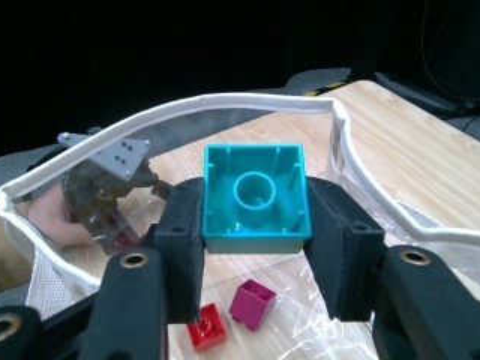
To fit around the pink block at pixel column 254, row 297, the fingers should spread 3 cm.
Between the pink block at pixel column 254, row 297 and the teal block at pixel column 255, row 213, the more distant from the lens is the pink block.
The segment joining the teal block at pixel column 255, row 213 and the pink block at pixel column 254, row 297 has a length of 22 cm.
